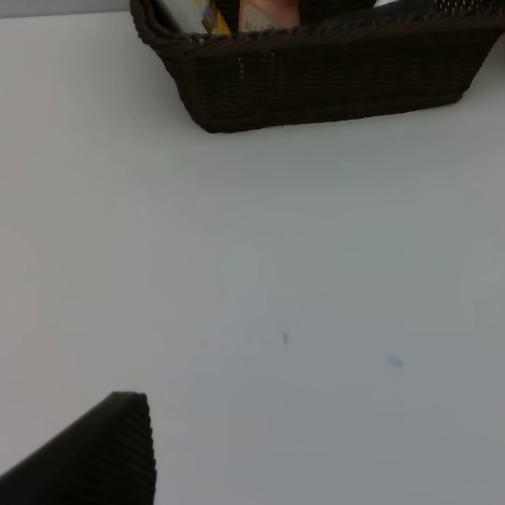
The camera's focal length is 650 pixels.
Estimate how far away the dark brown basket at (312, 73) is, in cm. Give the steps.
Real size ≈ 19.9 cm
Opposite edges: (162, 60), (484, 60)
Apparent size = 484 - 162 = 322 px
Distance from the camera = focal length × real size / apparent size = 650 × 19.9 / 322 = 40.2 cm
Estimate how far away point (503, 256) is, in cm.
37.9
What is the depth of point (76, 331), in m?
0.33
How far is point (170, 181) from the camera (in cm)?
40.1
